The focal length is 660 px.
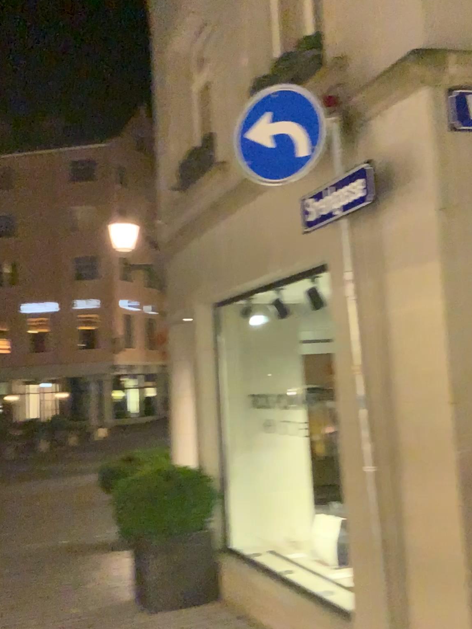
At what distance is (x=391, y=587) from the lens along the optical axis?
11.1 feet

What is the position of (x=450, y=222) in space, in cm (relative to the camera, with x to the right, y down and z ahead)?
(101, -43, 312)

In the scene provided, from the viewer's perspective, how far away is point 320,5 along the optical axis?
4378 millimetres

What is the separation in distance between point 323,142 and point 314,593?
9.74 feet

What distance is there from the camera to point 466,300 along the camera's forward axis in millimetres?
3059

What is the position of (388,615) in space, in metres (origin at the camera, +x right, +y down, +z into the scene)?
(0.79, 1.55, 3.42)

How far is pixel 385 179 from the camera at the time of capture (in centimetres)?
337

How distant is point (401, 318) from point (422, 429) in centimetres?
56

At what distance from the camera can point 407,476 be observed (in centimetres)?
336

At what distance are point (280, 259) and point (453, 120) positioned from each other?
1.80 meters

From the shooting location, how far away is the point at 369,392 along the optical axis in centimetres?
335

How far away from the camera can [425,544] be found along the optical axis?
10.7ft

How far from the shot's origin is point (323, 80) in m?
4.14

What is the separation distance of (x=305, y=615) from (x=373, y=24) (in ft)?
12.2

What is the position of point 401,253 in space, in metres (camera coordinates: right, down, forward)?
(0.84, -0.31, 3.37)

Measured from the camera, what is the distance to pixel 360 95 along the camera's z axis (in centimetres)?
354
